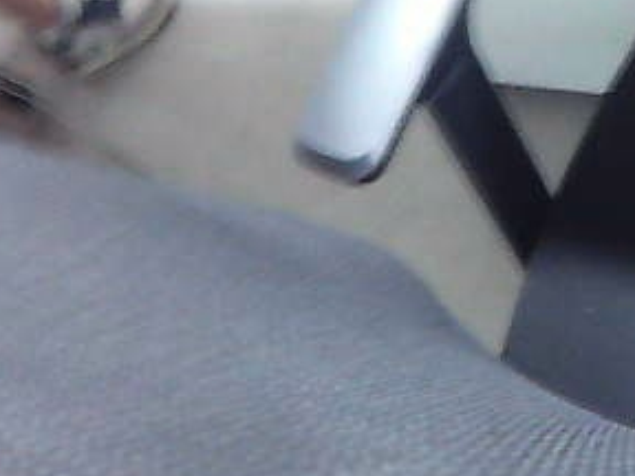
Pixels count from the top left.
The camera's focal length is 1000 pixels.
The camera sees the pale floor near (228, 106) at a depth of 187.6 cm.
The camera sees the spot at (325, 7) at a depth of 182.4 cm.
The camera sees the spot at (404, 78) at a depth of 59.1 cm.
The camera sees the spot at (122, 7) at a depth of 224.1 cm.
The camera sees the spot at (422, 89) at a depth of 60.2 cm.
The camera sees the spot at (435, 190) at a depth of 143.6 cm.
